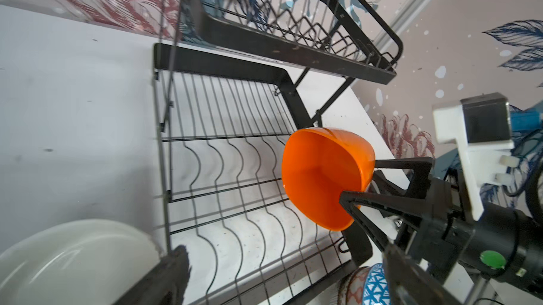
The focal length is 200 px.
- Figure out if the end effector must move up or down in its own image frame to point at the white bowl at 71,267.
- Down.
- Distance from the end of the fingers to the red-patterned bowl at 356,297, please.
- Roughly 22.2 centimeters.
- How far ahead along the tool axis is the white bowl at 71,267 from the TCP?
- Roughly 5.2 centimeters.
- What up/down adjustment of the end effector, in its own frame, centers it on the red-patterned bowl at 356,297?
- Down: 18.8 centimeters.
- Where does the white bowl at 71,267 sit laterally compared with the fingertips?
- Left: 18.8 centimeters.
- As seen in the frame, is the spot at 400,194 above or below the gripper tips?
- Above.
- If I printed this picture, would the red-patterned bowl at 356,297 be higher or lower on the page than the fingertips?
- Lower.
